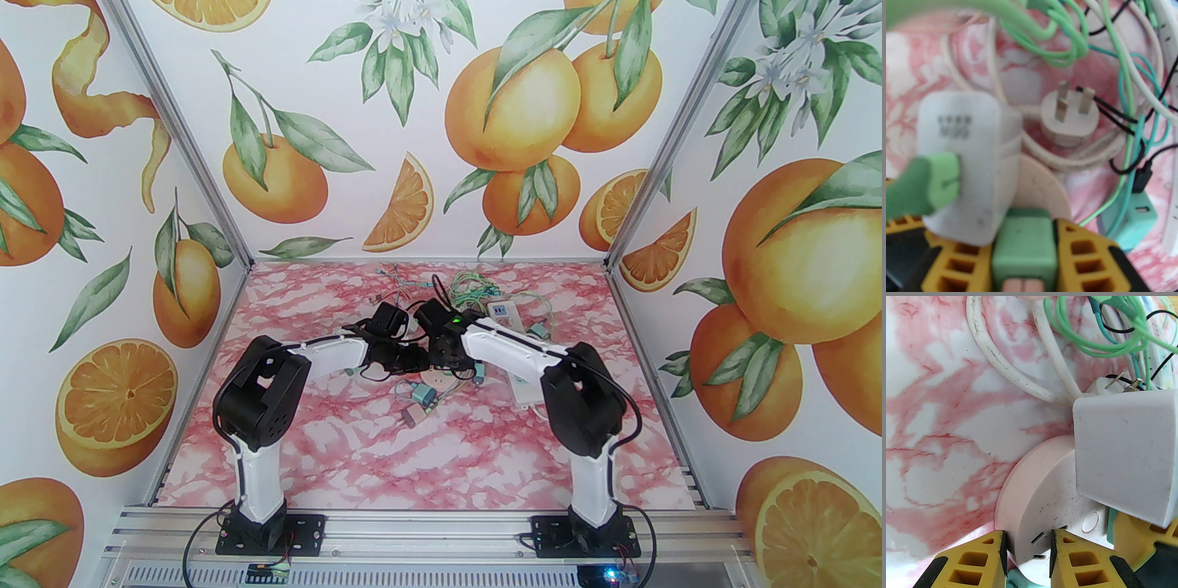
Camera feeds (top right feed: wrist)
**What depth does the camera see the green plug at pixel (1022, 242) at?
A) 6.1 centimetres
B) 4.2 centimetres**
A

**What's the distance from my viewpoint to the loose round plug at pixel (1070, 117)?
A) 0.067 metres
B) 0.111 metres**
B

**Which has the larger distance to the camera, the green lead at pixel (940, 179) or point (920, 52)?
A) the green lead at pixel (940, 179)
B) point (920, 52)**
B

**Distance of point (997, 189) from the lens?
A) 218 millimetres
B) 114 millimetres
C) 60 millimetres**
C

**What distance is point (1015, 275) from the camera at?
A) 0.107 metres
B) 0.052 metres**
B

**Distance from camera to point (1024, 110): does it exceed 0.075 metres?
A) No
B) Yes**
B

